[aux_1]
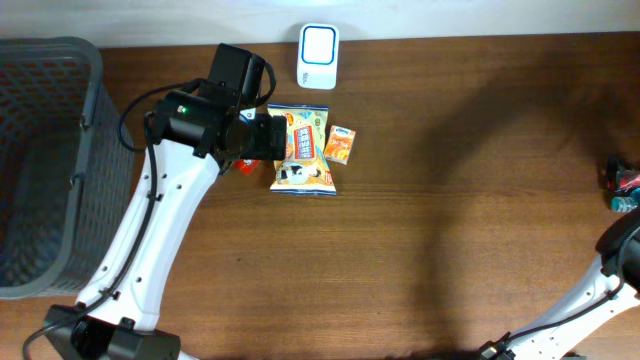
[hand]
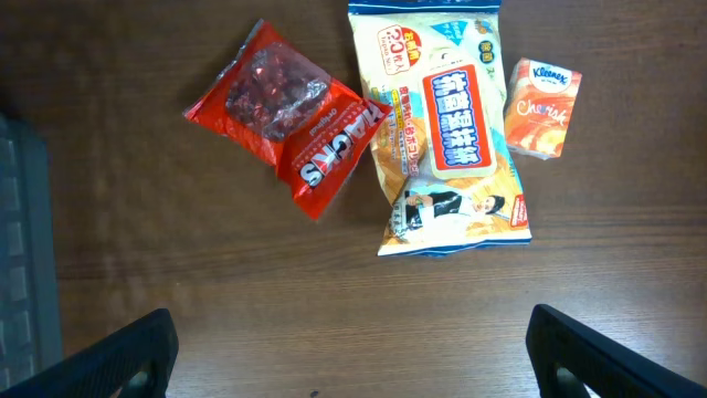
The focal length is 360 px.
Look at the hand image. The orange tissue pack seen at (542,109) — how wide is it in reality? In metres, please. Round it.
For the orange tissue pack seen at (542,109), the width is 0.05 m.
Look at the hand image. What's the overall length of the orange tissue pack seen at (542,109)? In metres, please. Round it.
A ruler laid along the orange tissue pack seen at (542,109) would read about 0.08 m.
